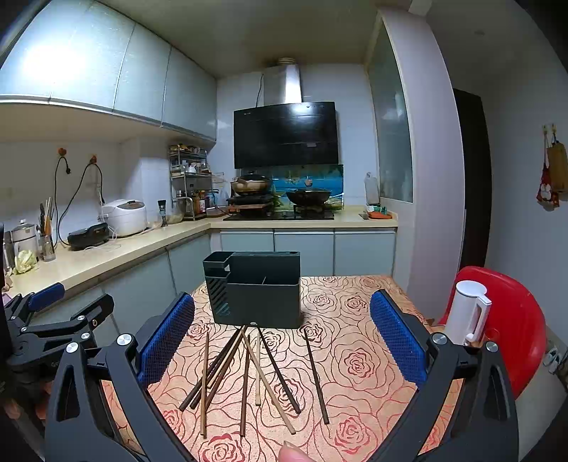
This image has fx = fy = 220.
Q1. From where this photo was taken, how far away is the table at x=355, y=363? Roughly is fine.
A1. Estimated at 33cm.

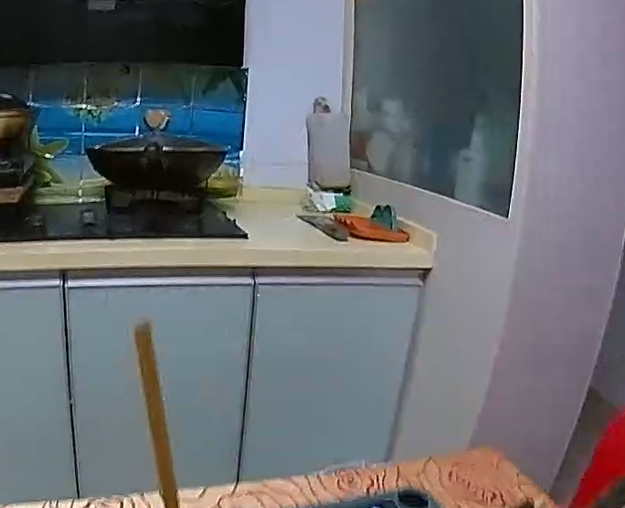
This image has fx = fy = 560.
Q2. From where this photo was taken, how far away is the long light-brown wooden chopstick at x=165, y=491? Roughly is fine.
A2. Estimated at 21cm.

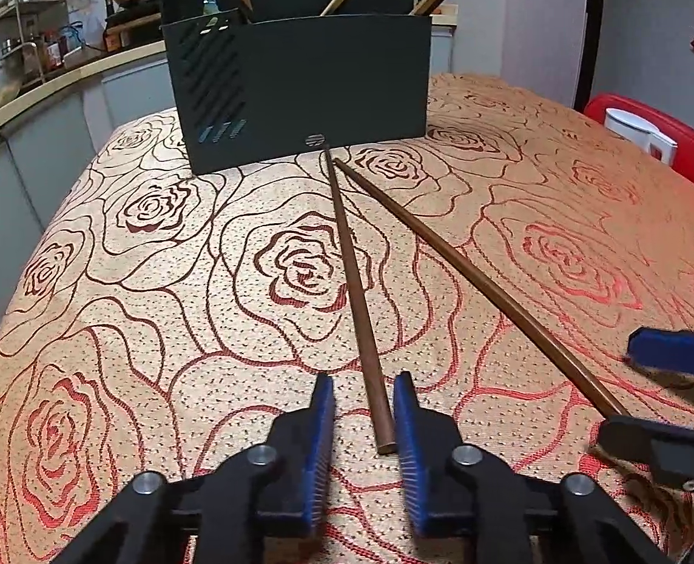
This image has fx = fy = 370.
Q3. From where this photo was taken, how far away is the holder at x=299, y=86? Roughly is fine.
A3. Estimated at 25cm.

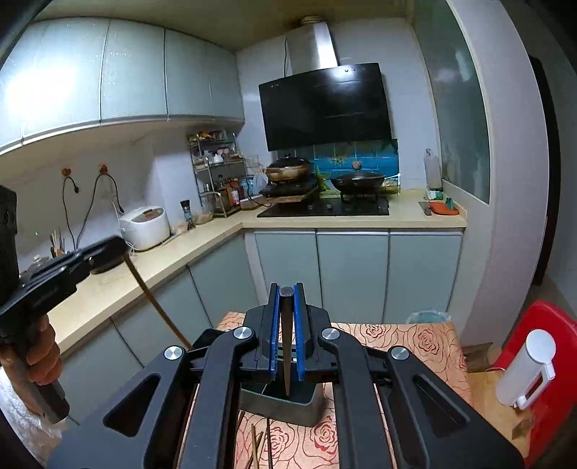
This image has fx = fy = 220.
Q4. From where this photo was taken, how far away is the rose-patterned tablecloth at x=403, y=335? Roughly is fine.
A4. Estimated at 45cm.

